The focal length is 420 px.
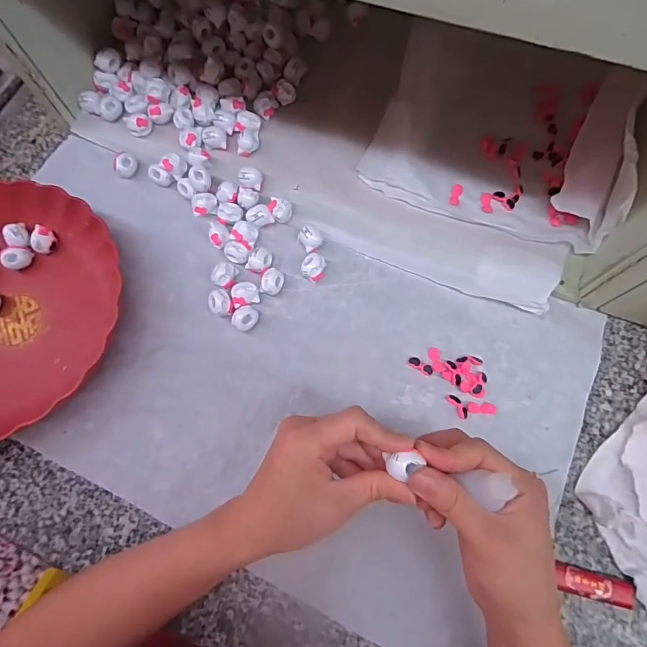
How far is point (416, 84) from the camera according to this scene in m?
0.44

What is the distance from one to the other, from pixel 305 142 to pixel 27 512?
0.43m

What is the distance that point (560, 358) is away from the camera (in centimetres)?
39.1

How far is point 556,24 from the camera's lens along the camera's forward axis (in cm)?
19.1

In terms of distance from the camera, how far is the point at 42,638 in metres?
0.27

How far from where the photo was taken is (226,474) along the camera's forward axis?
1.180 ft

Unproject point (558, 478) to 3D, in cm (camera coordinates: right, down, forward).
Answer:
(19.5, 13.0, 35.9)

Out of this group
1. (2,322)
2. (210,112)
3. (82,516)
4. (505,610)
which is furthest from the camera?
(210,112)

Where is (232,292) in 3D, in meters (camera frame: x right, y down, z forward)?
(-0.088, -0.029, 0.393)

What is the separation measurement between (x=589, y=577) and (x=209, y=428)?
32.4 cm

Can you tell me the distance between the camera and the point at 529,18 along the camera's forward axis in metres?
0.19

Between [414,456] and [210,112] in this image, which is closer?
[414,456]

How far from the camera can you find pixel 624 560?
0.34 meters

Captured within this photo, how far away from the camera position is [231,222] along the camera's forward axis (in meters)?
0.42

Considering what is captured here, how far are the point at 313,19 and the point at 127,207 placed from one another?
30.2 centimetres

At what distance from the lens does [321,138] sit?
439 millimetres

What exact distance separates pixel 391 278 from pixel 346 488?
0.22 metres

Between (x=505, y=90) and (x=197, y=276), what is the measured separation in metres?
0.38

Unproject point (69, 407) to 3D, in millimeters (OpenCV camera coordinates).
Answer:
(-232, 76, 372)

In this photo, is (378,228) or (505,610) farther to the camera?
(378,228)

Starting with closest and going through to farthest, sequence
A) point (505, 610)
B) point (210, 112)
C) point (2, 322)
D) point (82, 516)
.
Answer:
point (505, 610)
point (82, 516)
point (2, 322)
point (210, 112)

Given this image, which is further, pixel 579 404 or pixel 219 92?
pixel 219 92

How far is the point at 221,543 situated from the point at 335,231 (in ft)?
0.97
